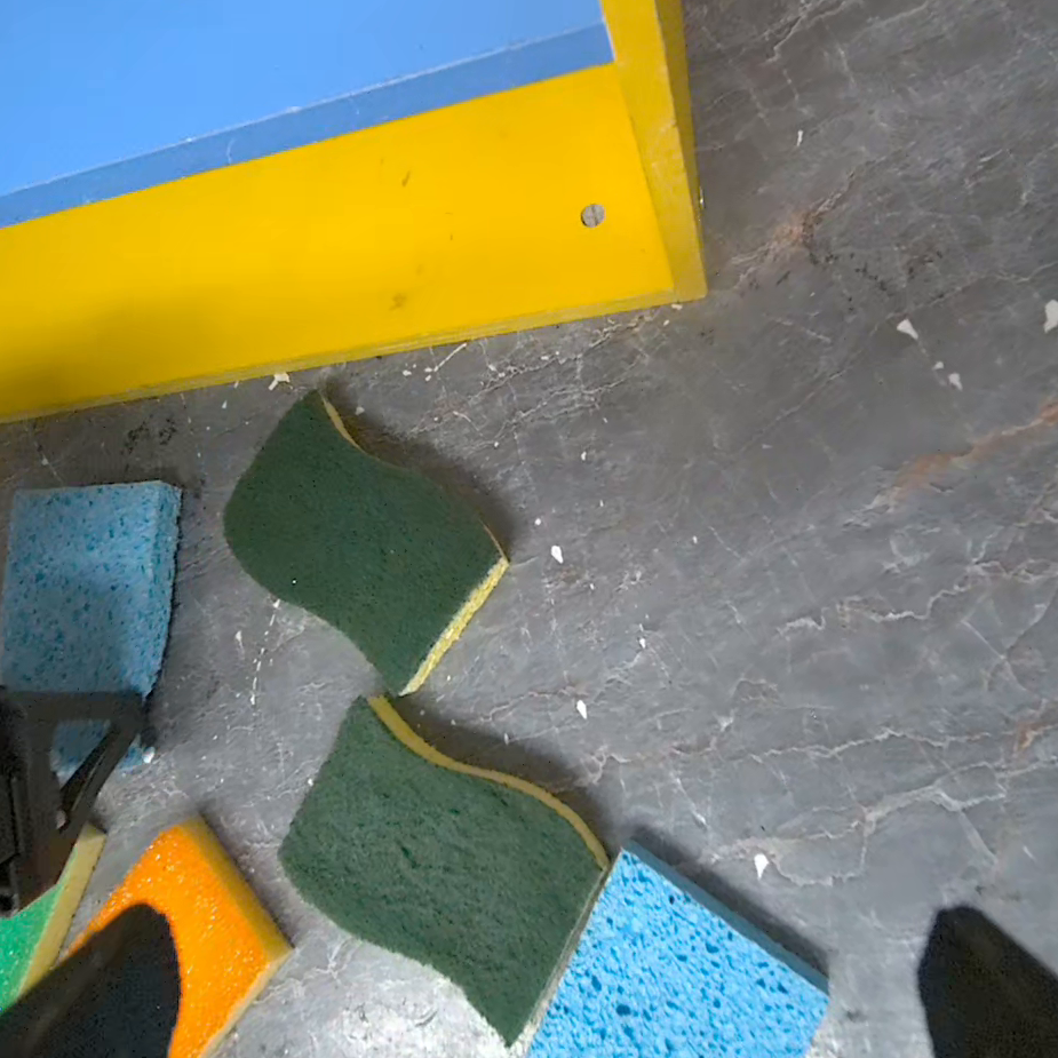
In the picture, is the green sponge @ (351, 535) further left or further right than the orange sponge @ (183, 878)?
Right
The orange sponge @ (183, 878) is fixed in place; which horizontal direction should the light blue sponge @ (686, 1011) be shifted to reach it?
Left
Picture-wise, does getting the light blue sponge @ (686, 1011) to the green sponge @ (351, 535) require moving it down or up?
Up
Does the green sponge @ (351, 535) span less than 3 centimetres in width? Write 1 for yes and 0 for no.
0
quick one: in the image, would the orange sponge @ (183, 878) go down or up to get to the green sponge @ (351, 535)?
Up
